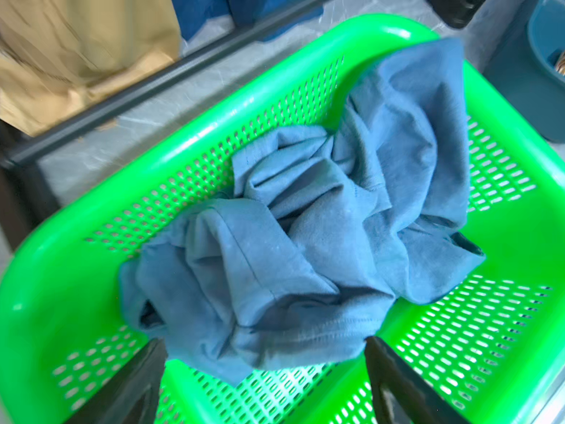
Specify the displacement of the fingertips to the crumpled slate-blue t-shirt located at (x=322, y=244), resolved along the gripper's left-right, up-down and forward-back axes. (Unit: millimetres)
35 millimeters to the right; 1 millimeter up; 69 millimeters forward
